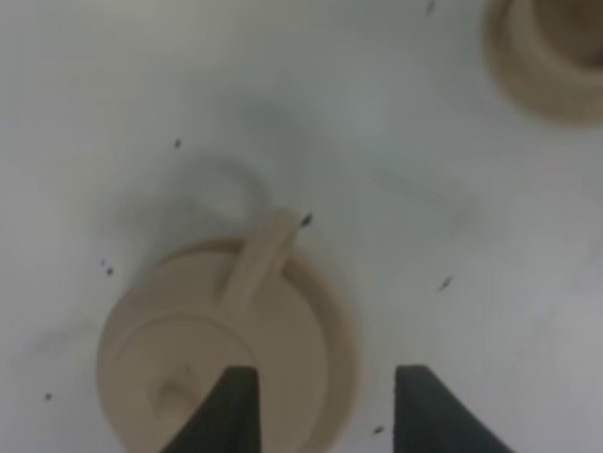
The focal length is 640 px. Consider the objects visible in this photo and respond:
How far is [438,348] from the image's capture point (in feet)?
0.880

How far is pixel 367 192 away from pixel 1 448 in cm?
22.3

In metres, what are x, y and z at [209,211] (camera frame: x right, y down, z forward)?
(-0.041, -0.007, 0.288)

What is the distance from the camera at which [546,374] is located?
0.853 ft

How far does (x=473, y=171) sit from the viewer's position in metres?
0.262

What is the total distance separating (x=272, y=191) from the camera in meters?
0.281

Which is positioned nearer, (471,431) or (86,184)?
(471,431)

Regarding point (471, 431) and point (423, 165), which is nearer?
point (471, 431)

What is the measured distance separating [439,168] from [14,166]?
7.69 inches

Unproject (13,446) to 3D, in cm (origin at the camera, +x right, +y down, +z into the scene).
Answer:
(-14.2, 10.8, 32.5)

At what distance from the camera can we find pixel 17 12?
299 mm

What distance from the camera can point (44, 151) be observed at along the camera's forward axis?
304 millimetres

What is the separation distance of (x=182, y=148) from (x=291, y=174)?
5.1cm

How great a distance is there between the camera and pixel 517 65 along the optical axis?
0.842ft

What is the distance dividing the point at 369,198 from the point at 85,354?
15.3 centimetres

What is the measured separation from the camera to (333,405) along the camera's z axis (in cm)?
28.1
